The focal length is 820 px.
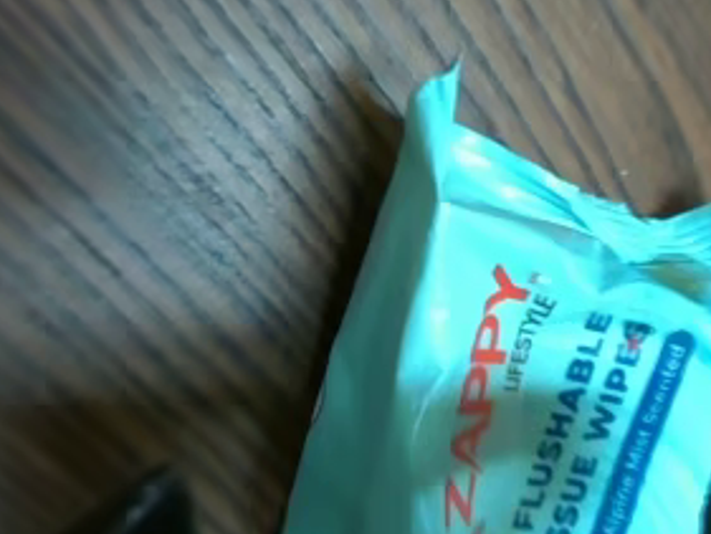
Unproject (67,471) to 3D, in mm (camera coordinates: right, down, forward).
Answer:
(-38, 27, 116)

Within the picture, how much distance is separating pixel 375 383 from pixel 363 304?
1.2 cm

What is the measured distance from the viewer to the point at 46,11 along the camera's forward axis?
0.10 metres

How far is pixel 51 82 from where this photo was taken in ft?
0.35

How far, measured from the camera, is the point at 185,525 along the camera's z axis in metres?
0.10

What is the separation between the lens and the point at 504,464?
105 mm

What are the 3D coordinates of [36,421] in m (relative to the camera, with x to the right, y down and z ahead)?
(-0.041, 0.020, 0.113)

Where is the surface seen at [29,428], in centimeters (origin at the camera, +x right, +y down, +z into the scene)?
(-4.2, 2.1, 11.3)

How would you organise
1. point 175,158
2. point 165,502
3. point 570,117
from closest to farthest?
point 165,502
point 175,158
point 570,117

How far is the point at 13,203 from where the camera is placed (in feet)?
0.35

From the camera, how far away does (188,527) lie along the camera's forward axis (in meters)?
0.10

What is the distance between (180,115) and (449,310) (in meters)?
0.04

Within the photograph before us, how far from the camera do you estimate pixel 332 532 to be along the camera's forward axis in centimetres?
12.3

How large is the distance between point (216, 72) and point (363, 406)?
50mm

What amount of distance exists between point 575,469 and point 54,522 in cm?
6.9

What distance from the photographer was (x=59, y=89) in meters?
0.11

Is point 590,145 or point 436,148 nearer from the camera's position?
point 436,148

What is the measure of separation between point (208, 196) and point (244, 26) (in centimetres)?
2.4

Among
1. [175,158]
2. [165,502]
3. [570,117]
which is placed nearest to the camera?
[165,502]

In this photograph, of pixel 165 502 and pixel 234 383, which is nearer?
pixel 165 502

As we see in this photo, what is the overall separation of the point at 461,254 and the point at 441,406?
0.02m

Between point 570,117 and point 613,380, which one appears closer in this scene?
point 613,380

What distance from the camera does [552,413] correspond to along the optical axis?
0.348 feet
